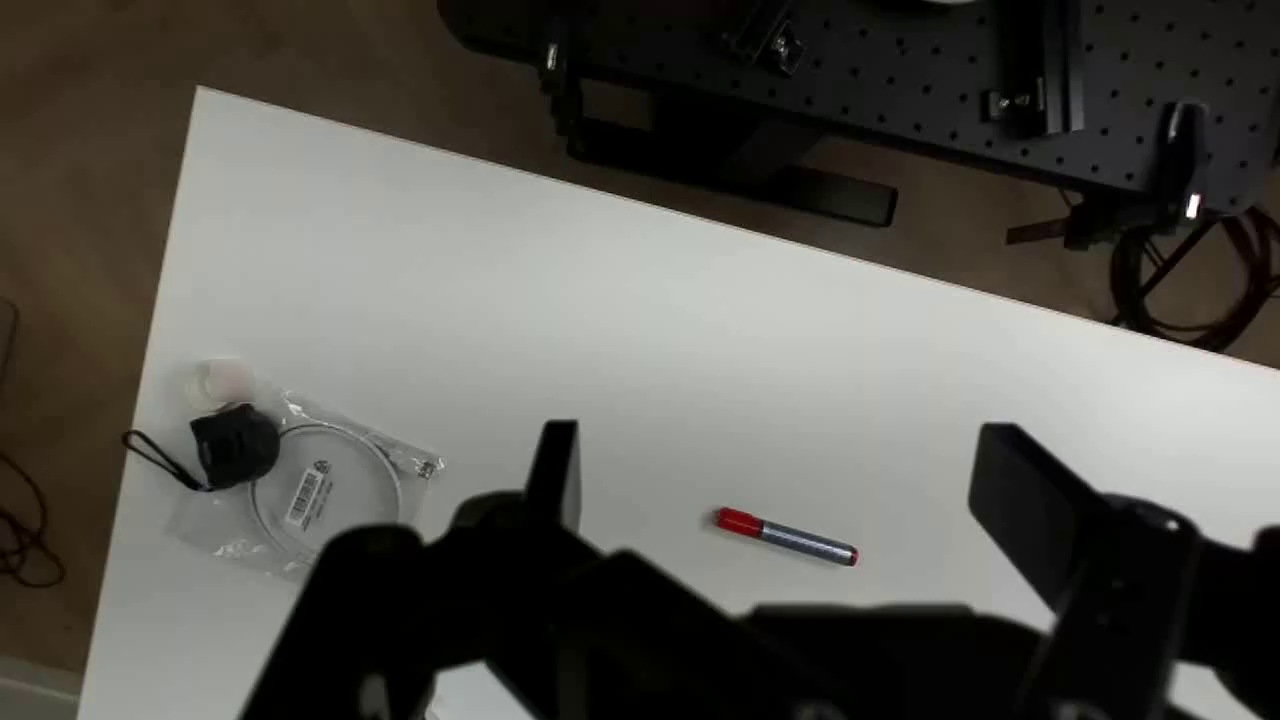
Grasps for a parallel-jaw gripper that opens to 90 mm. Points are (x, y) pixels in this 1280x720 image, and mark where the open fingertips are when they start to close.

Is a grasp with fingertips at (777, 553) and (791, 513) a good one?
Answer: Yes

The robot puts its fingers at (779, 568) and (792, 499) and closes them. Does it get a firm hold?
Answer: Yes

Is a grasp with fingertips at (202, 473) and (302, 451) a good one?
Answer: Yes

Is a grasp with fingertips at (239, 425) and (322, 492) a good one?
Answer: No

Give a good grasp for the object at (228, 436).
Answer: [[195, 410], [285, 471]]

